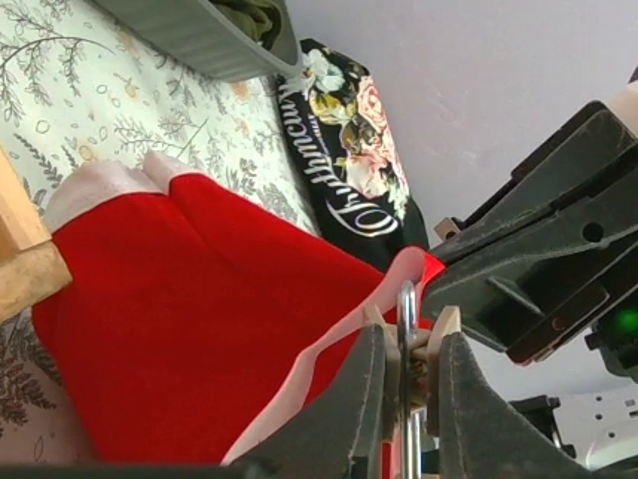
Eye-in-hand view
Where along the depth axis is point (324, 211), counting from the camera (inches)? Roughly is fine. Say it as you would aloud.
Twenty-five inches.
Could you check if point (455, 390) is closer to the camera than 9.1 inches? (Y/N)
Y.
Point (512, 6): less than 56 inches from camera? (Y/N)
Y.
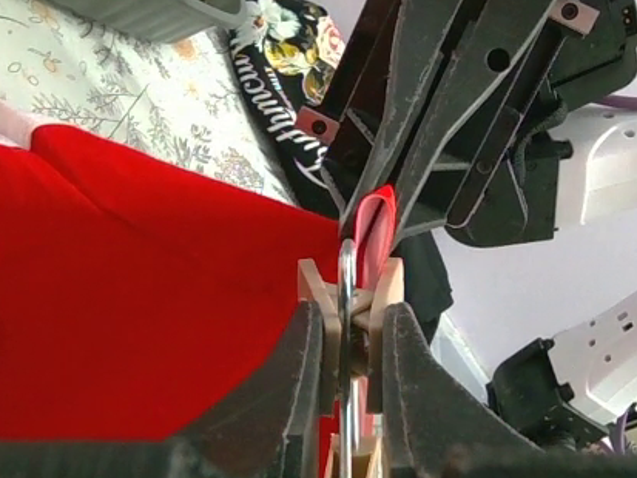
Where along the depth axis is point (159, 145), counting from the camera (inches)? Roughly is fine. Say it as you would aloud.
Seventeen inches.
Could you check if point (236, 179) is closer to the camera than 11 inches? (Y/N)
N.
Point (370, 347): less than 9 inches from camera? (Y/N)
Y.
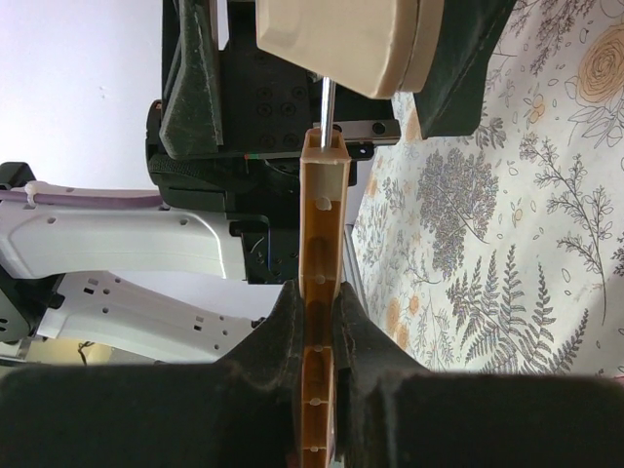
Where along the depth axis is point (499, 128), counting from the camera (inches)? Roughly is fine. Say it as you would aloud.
Twelve inches.
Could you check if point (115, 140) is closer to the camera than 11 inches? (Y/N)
N.
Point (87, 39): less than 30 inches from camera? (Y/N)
Y.
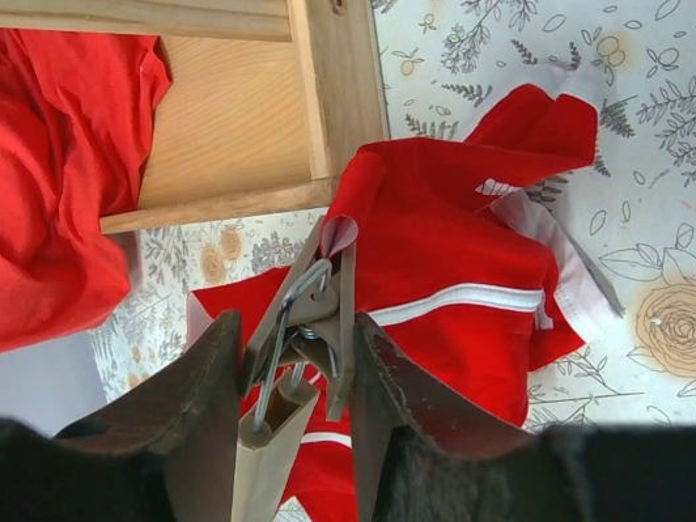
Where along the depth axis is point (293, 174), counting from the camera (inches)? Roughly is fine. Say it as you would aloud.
Sixteen inches.
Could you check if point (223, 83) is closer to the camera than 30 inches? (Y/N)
Y.
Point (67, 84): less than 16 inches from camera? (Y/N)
N.
